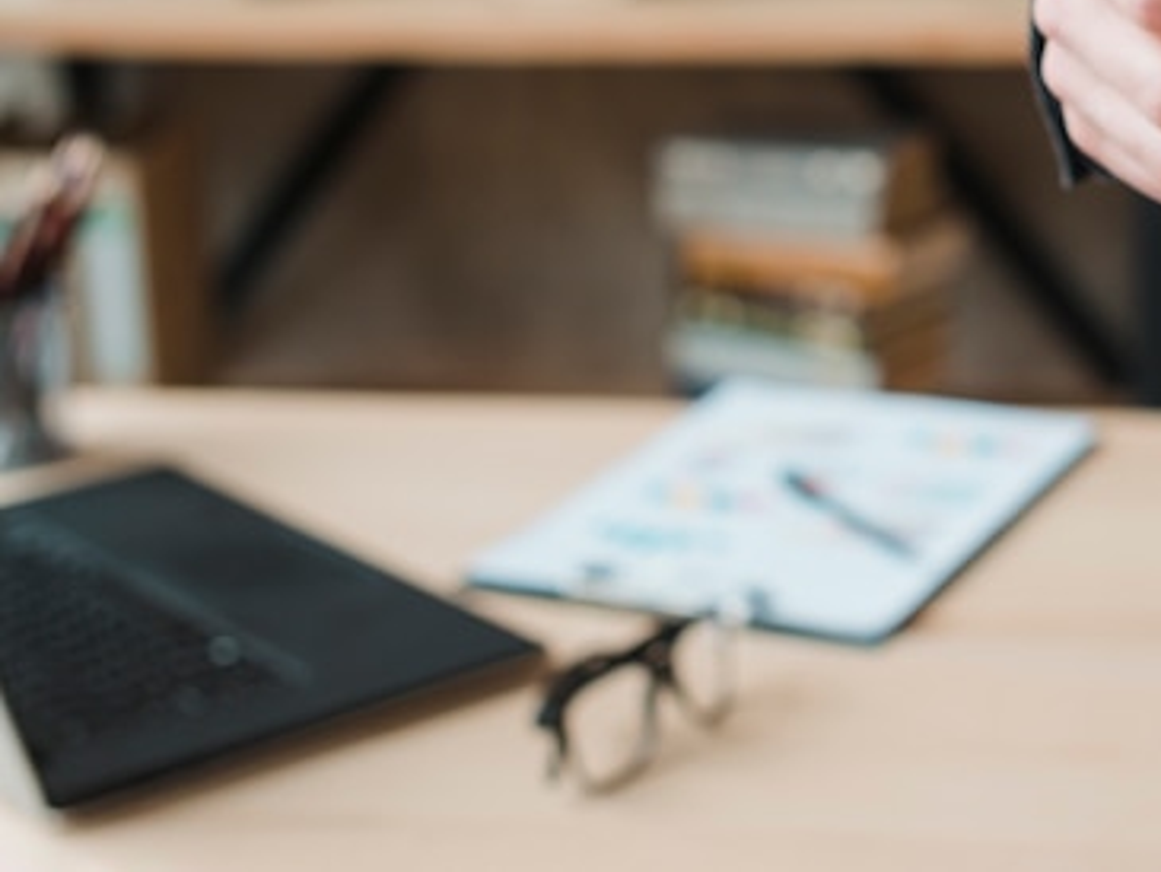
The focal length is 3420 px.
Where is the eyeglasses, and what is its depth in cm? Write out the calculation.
Location: (634, 698)
Endpoints: (548, 762), (739, 628)
Span in pixels = √((739 − 548)² + (762 − 628)²) = 233 px
True span ≈ 10.2 cm
Depth = focal length × true span ÷ span in pixels = 3420 × 10.2 ÷ 233 = 149.7 cm
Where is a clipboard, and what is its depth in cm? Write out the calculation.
Location: (793, 507)
Endpoints: (469, 571), (1092, 443)
Span in pixels = √((1092 − 469)² + (571 − 443)²) = 636 px
True span ≈ 31.8 cm
Depth = focal length × true span ÷ span in pixels = 3420 × 31.8 ÷ 636 = 171.0 cm
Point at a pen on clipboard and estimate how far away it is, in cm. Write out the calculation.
Location: (844, 513)
Endpoints: (784, 472), (914, 555)
Span in pixels = √((914 − 784)² + (555 − 472)²) = 154 px
True span ≈ 7.7 cm
Depth = focal length × true span ÷ span in pixels = 3420 × 7.7 ÷ 154 = 171.0 cm
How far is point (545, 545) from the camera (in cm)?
166.5
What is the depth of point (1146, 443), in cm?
184.0
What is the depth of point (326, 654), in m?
1.52
